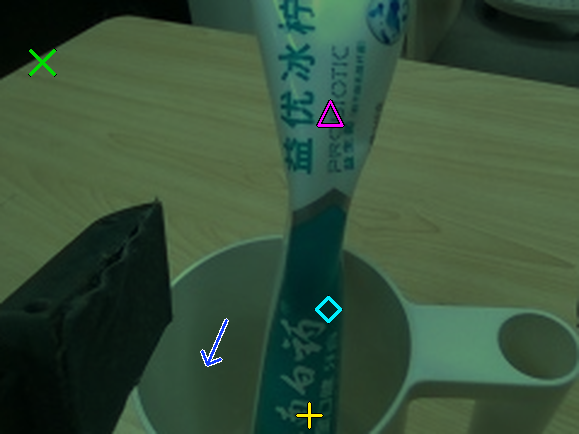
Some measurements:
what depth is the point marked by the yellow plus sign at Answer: 14.8 centimetres
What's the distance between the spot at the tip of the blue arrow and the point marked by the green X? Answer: 43.8 centimetres
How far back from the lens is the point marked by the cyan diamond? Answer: 13.6 centimetres
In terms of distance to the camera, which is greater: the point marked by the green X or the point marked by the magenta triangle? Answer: the point marked by the green X
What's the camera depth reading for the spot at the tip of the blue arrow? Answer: 18.1 centimetres
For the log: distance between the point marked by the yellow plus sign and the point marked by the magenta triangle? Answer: 8.4 centimetres
